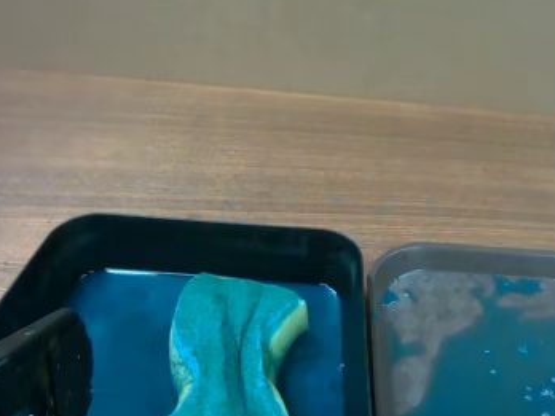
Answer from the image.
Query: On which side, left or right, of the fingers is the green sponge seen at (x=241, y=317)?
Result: left
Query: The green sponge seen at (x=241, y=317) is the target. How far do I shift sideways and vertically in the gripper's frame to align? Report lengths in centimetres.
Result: left by 5.7 cm / down by 12.7 cm
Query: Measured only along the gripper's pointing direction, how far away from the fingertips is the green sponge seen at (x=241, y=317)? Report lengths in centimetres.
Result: 13.8 cm
